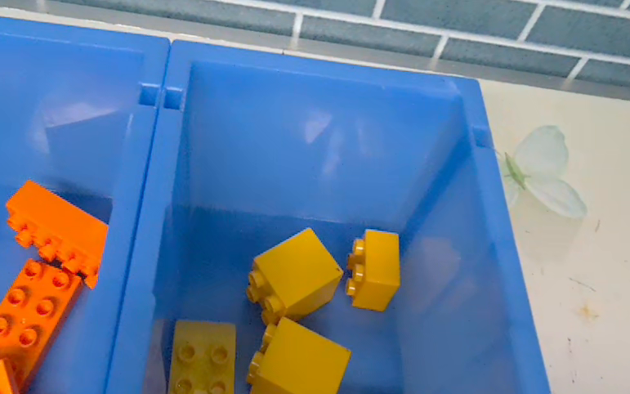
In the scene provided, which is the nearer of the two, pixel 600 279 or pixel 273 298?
pixel 273 298

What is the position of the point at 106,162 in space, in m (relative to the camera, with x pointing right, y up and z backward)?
(-0.121, 0.018, -0.309)

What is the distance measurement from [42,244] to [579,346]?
320 mm

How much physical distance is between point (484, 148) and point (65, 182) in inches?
9.10

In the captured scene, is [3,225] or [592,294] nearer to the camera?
[3,225]

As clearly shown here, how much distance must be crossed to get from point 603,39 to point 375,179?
0.29 meters

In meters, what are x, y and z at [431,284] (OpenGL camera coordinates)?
(0.059, -0.043, -0.294)

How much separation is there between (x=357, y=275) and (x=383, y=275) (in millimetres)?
15

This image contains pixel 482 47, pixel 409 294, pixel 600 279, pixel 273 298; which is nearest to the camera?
pixel 273 298

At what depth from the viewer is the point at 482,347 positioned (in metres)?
0.24

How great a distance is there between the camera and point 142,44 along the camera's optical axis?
0.26m

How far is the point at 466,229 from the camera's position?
0.853ft

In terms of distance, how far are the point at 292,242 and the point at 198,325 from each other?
6.7 cm

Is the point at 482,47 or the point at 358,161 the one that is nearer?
the point at 358,161

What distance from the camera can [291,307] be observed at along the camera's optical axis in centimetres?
29.3

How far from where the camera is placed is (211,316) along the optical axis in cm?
30.4

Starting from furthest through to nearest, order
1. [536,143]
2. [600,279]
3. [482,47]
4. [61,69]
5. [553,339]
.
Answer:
[482,47], [536,143], [600,279], [553,339], [61,69]

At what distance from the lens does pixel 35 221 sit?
28.0 cm

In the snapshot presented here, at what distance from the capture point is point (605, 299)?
1.238 ft

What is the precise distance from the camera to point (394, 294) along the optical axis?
338mm

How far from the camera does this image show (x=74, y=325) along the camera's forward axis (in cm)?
28.6

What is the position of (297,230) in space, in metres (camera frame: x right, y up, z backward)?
(-0.013, -0.020, -0.345)

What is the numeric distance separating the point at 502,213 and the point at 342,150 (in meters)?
0.09
